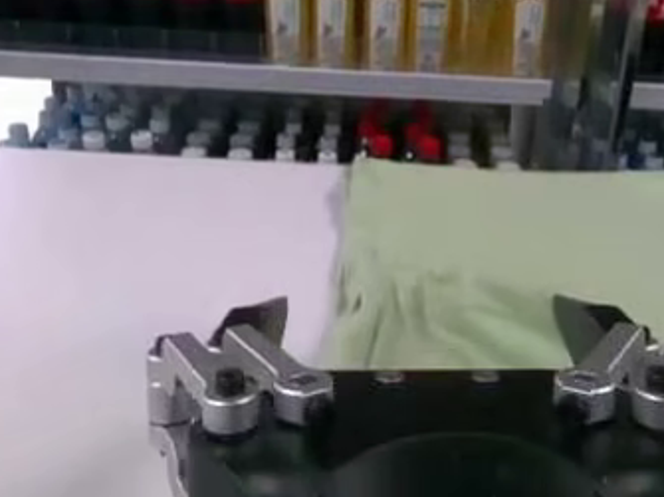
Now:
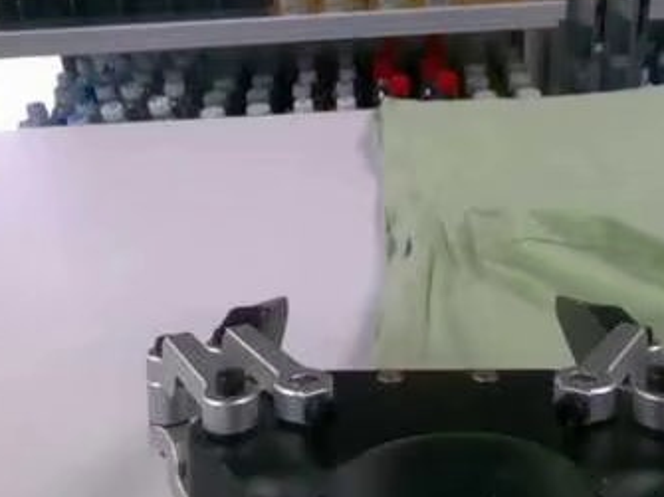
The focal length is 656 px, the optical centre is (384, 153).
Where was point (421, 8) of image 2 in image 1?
[410, 73]
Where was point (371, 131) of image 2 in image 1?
[341, 186]
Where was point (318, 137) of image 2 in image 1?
[290, 187]
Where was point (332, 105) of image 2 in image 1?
[313, 158]
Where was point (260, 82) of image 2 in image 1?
[246, 128]
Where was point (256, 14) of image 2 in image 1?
[249, 62]
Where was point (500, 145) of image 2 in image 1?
[465, 213]
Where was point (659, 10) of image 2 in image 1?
[640, 100]
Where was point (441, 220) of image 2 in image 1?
[393, 281]
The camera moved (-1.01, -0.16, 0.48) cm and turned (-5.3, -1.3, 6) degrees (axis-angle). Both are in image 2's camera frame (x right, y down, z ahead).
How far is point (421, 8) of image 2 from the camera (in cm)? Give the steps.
Match in image 1: (410, 73)
Lens distortion: small
Without the rotation = (410, 73) rotated by (5.3, 1.3, -6) degrees = (414, 7)
Parallax in x = 414 - 421 = -7 px, too small to triangulate
Depth ≈ 96.3 cm
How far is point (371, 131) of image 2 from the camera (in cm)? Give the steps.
Match in image 1: (341, 186)
Lens distortion: small
Without the rotation = (341, 186) rotated by (5.3, 1.3, -6) degrees = (356, 129)
Parallax in x = 356 - 371 = -15 px
Pixels from centre = 356 - 384 = -28 px
Depth = (focal length × move right - pixels from centre × move ahead) / parallax = (656 × (-1.01) - (-28) × 0.48) / (-15) = (-662.56 - (-13.44)) / (-15) = -649.12 / (-15) = 43.3 cm
